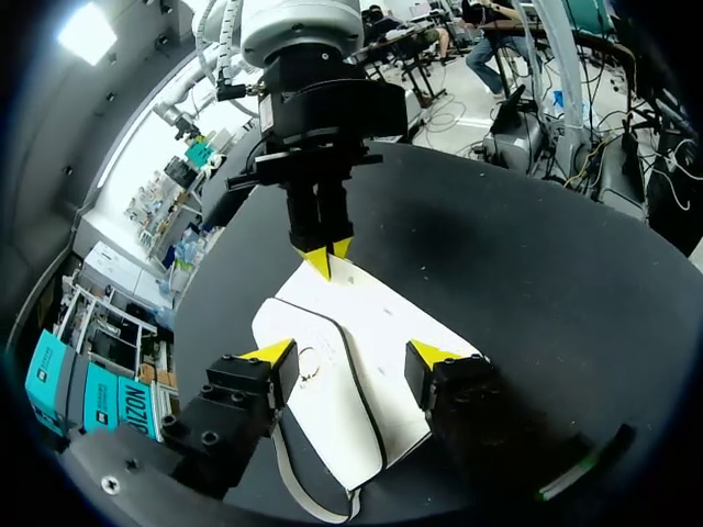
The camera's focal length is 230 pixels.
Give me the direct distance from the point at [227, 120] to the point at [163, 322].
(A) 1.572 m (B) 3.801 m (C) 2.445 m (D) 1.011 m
B
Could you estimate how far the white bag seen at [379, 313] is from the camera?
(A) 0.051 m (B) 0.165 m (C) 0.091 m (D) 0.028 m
B
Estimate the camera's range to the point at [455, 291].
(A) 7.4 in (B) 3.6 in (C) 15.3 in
A
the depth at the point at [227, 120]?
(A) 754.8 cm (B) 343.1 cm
B
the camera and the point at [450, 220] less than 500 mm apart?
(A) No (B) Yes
B
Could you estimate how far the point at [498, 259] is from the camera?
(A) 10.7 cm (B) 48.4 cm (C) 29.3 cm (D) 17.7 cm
D
